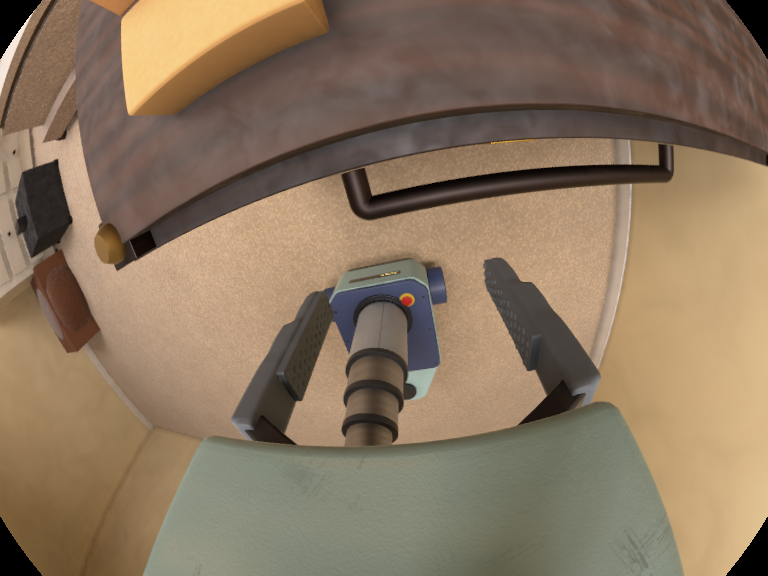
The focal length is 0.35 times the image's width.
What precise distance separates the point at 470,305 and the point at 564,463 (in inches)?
45.18

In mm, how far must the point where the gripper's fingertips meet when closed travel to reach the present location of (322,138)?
110

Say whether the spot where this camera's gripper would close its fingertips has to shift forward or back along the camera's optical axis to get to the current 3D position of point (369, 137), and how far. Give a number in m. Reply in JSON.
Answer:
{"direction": "forward", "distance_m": 0.050}

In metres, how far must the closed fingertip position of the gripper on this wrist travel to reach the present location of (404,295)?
0.70

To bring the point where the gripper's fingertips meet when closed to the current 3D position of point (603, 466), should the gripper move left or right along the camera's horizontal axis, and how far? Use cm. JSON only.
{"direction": "right", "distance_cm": 2.0}

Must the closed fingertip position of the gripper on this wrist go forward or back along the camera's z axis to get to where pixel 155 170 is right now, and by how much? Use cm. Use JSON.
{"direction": "forward", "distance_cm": 2.5}

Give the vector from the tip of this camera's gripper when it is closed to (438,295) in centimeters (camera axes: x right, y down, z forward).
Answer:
(18.3, 2.6, 80.9)

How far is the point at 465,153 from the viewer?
2.714ft

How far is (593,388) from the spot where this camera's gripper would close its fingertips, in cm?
9.8

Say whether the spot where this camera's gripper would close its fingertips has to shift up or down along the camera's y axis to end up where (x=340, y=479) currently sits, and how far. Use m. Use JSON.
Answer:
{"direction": "down", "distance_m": 0.030}

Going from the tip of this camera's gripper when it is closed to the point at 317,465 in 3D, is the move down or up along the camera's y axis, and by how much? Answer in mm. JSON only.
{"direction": "down", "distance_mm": 29}

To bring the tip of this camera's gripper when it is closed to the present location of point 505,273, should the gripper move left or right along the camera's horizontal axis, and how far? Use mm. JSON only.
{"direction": "right", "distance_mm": 41}

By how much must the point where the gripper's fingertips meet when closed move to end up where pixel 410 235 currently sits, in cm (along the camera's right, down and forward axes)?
(8.8, -19.6, 85.5)

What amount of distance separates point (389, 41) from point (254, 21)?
82 millimetres

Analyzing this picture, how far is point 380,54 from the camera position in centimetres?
12.2

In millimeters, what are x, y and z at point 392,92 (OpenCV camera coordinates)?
(5, -120, 135)

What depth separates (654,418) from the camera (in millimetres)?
639

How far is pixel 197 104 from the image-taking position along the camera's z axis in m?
0.14

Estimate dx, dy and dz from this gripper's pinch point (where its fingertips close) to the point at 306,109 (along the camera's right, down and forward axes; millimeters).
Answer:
(-60, -115, 7)

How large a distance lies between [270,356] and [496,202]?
0.99 m
